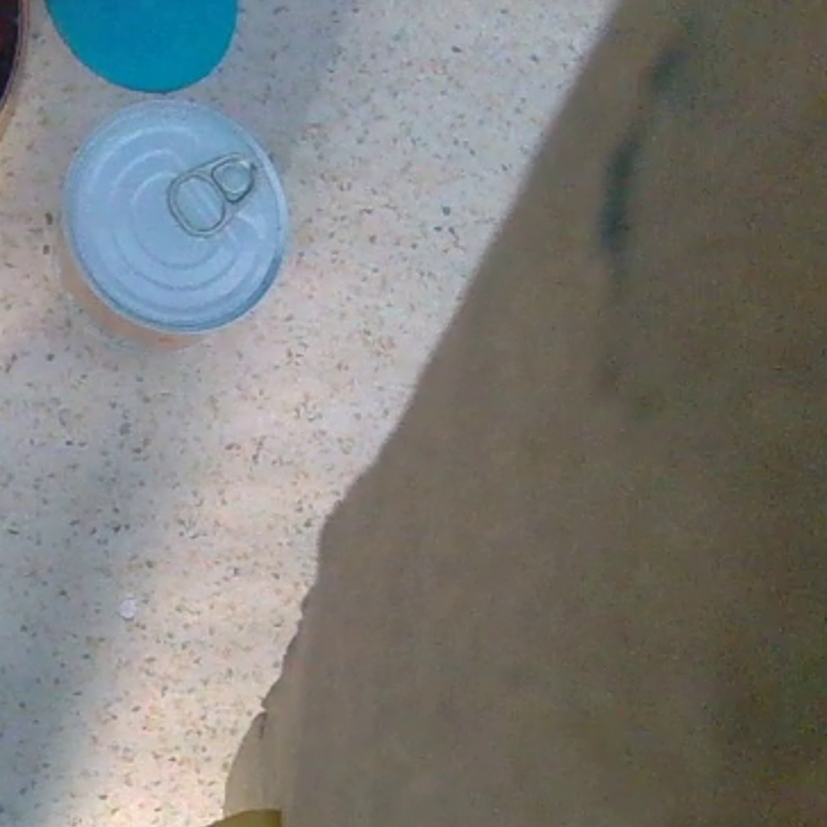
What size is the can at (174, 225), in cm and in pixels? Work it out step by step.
Real size ≈ 7.9 cm
Opposite edges: (174, 101), (174, 346)
Size in pixels = 346 − 101 = 245 px
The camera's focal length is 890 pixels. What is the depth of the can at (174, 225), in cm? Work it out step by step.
Distance = focal length × real size ÷ size in pixels = 890 × 7.9 ÷ 245 = 28.7 cm
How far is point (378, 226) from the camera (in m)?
0.377
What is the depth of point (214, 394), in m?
0.359
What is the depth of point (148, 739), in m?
0.360
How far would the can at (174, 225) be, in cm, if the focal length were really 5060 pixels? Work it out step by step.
Distance = focal length × real size ÷ size in pixels = 5060 × 7.9 ÷ 245 = 163.2 cm
